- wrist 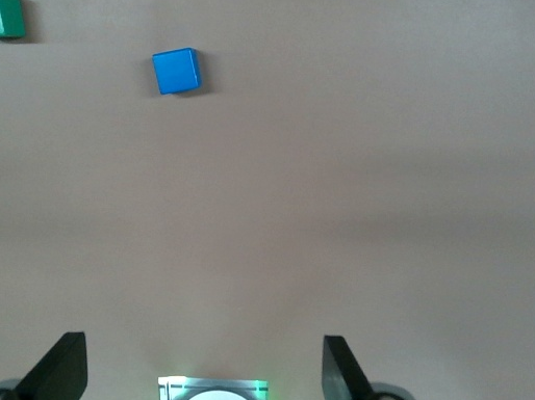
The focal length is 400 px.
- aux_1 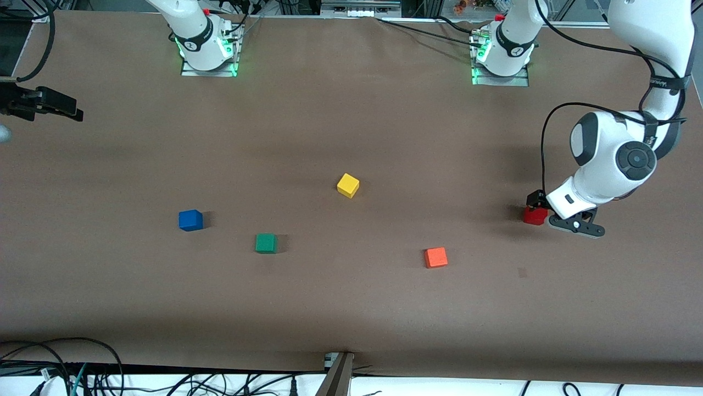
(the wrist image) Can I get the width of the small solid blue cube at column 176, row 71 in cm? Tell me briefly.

Just about 5.5 cm.

